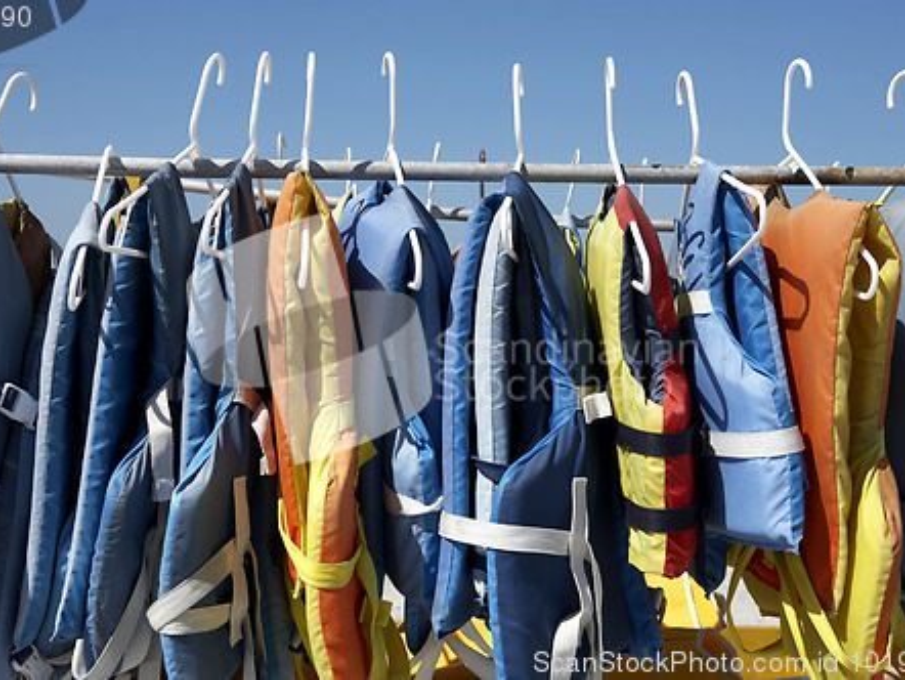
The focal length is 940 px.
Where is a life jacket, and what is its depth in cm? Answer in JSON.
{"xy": [127, 414], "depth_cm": 105.1}
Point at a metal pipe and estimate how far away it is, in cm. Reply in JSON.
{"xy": [431, 171], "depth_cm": 111.9}
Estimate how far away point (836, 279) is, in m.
0.99
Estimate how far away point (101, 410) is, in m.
1.01
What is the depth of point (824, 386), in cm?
99.4
